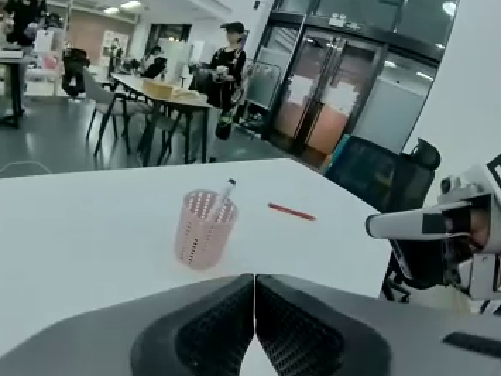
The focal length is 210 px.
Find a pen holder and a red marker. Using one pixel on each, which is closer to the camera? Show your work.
Pen holder: at (202, 238), depth ≈ 30.6 cm
Red marker: at (271, 205), depth ≈ 60.0 cm
Compare the depths: 30.6 < 60.0
Closer to the camera: pen holder
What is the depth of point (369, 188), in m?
1.281
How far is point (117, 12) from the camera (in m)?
4.073
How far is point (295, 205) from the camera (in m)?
0.653
